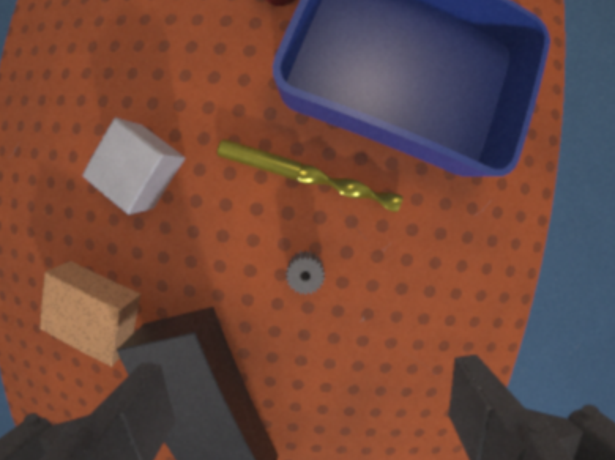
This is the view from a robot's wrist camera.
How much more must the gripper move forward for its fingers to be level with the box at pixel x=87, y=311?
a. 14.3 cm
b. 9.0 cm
b

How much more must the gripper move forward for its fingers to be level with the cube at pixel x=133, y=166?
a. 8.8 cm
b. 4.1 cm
a

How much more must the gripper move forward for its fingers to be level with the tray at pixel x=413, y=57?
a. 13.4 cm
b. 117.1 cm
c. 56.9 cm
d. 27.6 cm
a

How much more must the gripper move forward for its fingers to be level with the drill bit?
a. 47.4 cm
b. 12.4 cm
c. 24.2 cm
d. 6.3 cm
b

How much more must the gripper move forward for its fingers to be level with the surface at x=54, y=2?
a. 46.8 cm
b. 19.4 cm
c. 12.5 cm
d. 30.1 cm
c

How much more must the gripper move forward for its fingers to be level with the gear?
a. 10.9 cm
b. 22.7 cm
a

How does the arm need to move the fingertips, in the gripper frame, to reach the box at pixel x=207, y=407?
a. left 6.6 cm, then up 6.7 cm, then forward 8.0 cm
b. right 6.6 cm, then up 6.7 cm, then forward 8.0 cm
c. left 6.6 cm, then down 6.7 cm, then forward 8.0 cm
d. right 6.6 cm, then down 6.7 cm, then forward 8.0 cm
c

